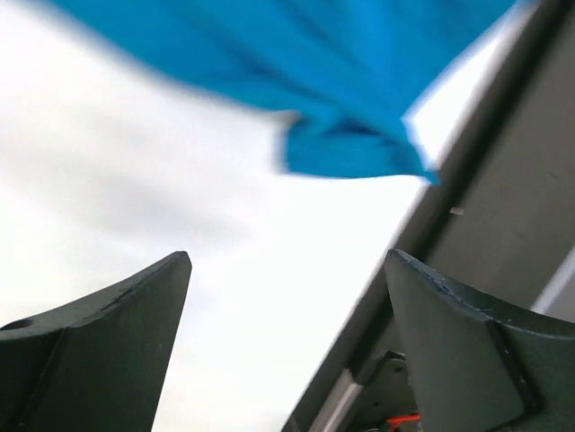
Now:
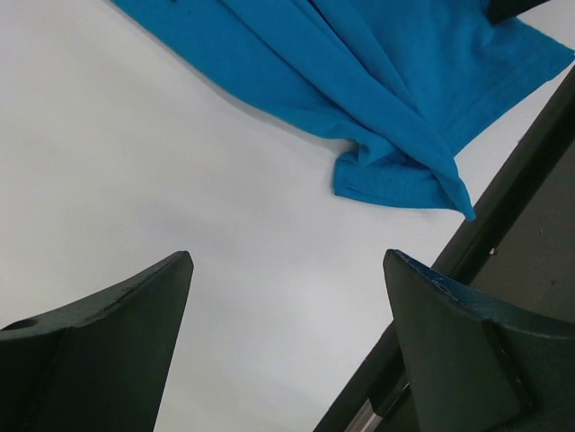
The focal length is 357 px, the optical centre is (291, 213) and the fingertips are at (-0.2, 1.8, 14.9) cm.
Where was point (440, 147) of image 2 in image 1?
[390, 109]
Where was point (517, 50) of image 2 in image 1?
out of view
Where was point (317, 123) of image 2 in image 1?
[257, 95]
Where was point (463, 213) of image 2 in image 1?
[425, 178]
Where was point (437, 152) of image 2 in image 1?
[388, 116]
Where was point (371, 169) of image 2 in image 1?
[322, 141]
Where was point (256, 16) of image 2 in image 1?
out of view
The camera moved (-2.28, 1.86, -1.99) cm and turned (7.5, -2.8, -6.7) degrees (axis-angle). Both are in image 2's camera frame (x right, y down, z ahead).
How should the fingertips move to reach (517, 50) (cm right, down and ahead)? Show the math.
In image 1: out of view, so can't triangulate
Depth by eye ~ 25.0 cm
Right of the camera = (x - centre x) * depth / focal length = (517 - 291) * 25.0 / 357 = 15.8 cm
Down from the camera = (y - centre y) * depth / focal length = (50 - 213) * 25.0 / 357 = -11.4 cm
From the fingertips = (right, down, depth) - fingertips = (15.8, -11.4, 25.0) - (-0.2, 1.8, 14.9) = (16.0, -13.2, 10.1) cm
Between the fingers? no
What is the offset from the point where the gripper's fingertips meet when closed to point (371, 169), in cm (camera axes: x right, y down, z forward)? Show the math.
In image 1: (322, 141)
Lens distortion: small
Without the rotation = (322, 141) rotated by (-7.5, 2.8, 6.7) degrees = (344, 193)
Parallax in x = 344 - 371 = -27 px
Pixels from centre = 344 - 291 = 53 px
Depth = (focal length * move right - pixels from centre * move ahead) / parallax = (357 * (-2.28) - 53 * (-1.99)) / (-27) = (-813.96 - (-105.47)) / (-27) = -708.49 / (-27) = 26.2 cm
Right of the camera = (x - centre x) * depth / focal length = (371 - 291) * 26.2 / 357 = 5.9 cm
Down from the camera = (y - centre y) * depth / focal length = (169 - 213) * 26.2 / 357 = -3.2 cm
From the fingertips = (right, down, depth) - fingertips = (5.9, -3.2, 26.2) - (-0.2, 1.8, 14.9) = (6.1, -5.0, 11.3) cm
Between the fingers? no
